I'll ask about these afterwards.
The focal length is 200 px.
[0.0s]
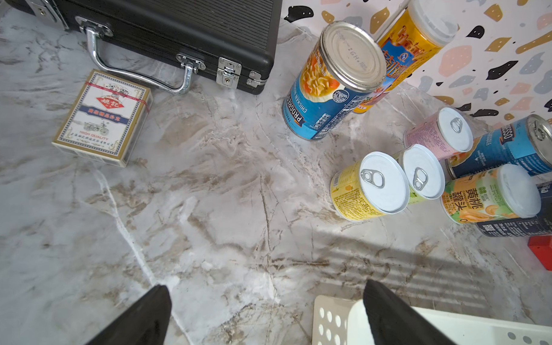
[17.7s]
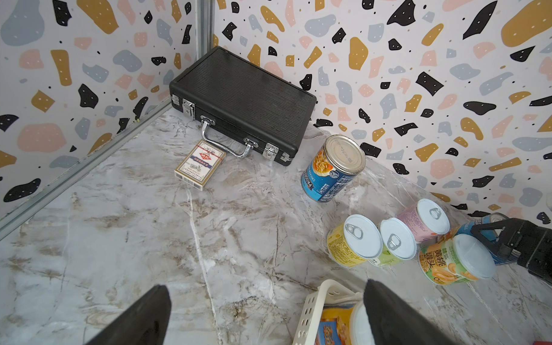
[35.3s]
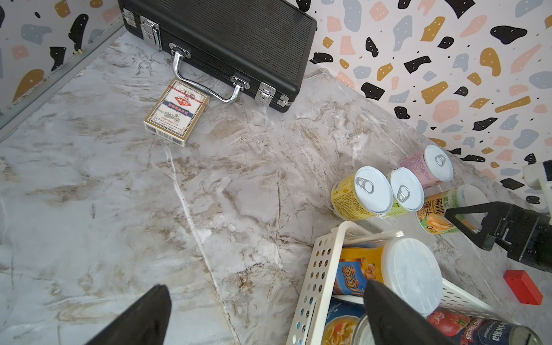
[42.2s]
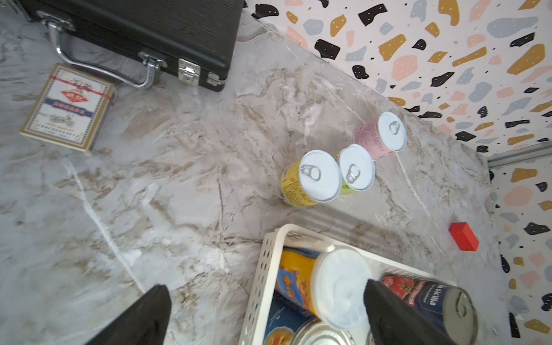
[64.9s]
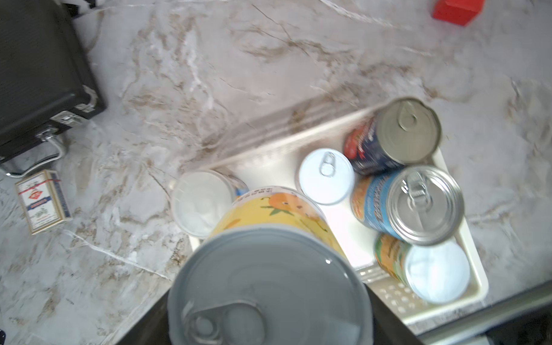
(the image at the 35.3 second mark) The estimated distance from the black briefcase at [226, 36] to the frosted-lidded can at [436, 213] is 47.7 cm.
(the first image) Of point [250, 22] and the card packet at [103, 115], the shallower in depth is the card packet at [103, 115].
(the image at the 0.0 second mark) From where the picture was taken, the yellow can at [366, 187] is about 24.3 cm away.
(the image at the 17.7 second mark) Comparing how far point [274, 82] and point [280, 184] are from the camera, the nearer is point [280, 184].
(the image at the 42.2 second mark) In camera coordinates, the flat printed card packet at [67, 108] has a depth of 22.5 cm.
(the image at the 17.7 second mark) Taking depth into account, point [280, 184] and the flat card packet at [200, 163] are 16.9 cm apart.
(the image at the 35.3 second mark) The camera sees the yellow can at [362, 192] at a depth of 31.8 cm.
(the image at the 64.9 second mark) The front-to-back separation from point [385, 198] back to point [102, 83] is 12.1 cm.
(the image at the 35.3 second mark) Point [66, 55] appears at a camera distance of 32.3 cm.
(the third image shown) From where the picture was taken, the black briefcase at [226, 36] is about 32.6 cm away.
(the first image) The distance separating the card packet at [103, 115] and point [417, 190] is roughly 37.8 cm.
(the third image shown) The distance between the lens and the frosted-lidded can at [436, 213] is 39.8 cm.
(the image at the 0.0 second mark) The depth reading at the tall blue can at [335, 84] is 22.1 cm.
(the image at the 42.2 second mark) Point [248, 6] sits 40.8 cm from the camera.
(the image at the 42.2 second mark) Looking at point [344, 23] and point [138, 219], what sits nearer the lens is point [138, 219].
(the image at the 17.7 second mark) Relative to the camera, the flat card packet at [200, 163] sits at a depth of 38.4 cm.
